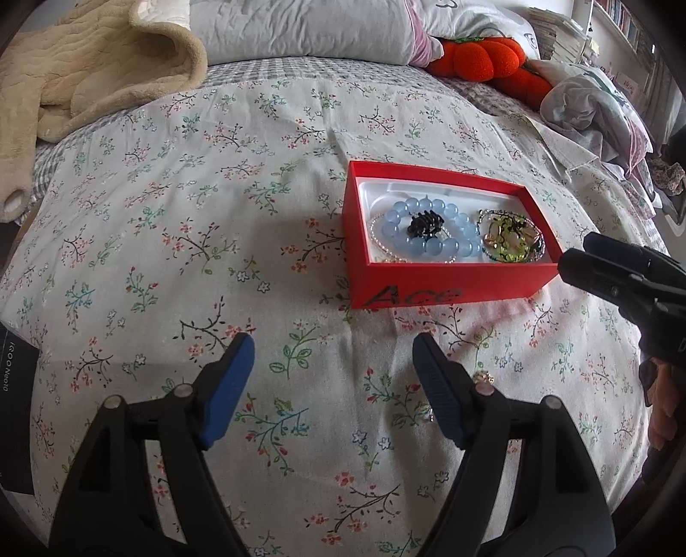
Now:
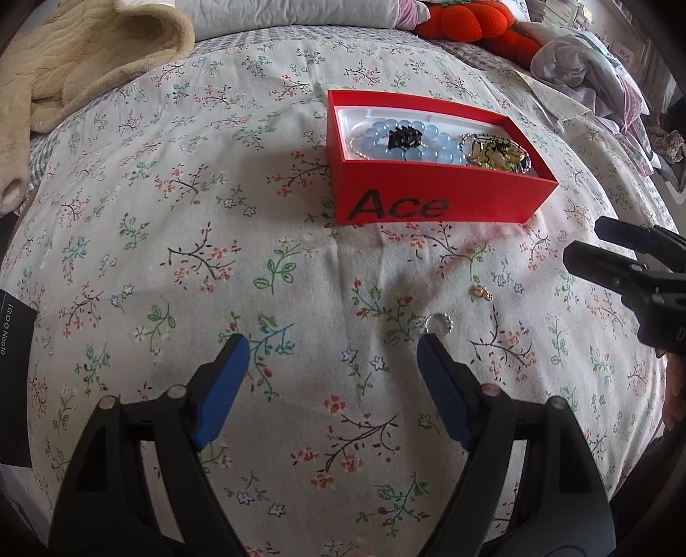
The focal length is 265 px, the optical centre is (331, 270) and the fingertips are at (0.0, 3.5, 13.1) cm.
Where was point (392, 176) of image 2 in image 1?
[414, 276]
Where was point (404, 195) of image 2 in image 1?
[421, 288]
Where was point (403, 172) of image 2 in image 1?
[425, 273]
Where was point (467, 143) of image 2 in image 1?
[485, 222]
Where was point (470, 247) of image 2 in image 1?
[478, 331]
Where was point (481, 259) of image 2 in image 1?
[486, 345]
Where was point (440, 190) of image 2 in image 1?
[456, 283]
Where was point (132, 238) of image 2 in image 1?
[140, 298]
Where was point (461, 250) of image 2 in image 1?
[469, 336]
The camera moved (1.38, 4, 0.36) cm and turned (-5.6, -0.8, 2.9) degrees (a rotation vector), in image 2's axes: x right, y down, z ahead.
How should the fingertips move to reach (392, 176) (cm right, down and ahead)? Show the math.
In image 1: (414, 276)
Lens distortion: too large to triangulate
Estimated depth: about 14.2 cm
Right of the camera: about 3.5 cm
Down from the camera: about -5.3 cm
From the fingertips = (right, down, depth) - fingertips = (3.5, -5.3, 14.2) - (0.0, 3.5, 13.1) = (3.5, -8.8, 1.1) cm
Is that point where the fingertips would close? no
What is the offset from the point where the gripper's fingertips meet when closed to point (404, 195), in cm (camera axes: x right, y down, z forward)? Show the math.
In image 1: (421, 288)
Lens distortion: too large to triangulate
Estimated depth: about 15.7 cm
Right of the camera: about 4.6 cm
Down from the camera: about -4.7 cm
From the fingertips = (right, down, depth) - fingertips = (4.6, -4.7, 15.7) - (0.0, 3.5, 13.1) = (4.6, -8.2, 2.6) cm
Is that point where the fingertips would close? no
